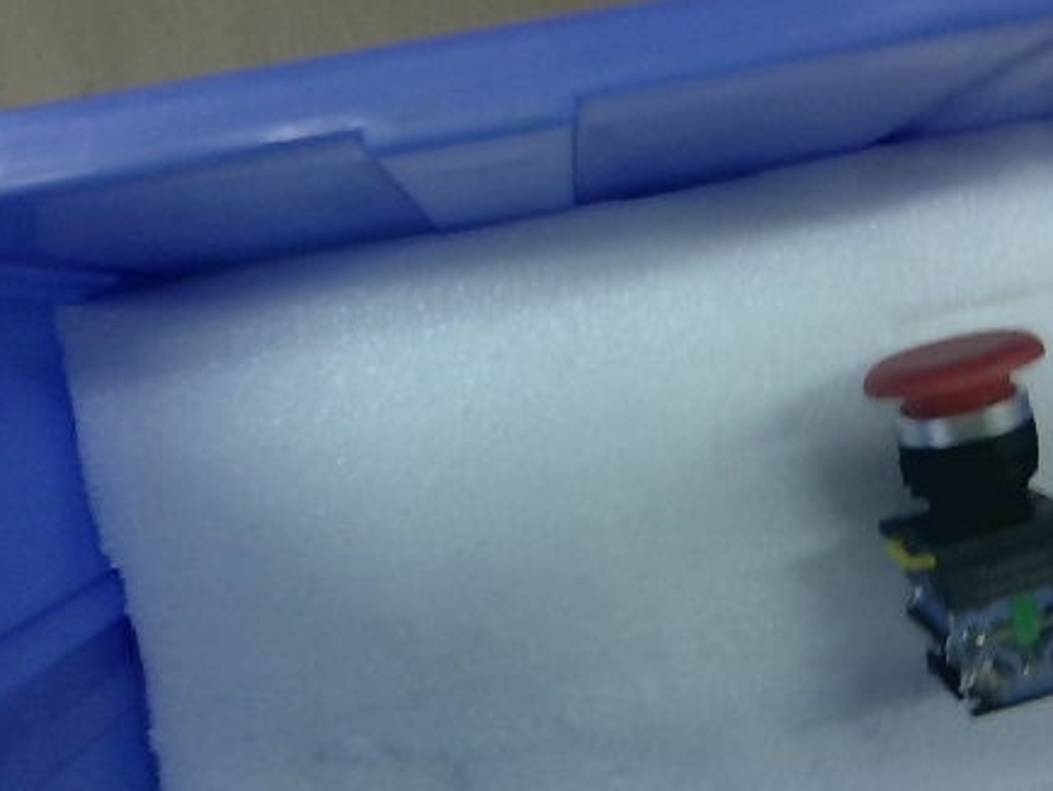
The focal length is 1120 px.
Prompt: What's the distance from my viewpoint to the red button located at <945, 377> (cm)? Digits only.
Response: 23.6

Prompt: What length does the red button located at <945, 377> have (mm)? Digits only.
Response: 35

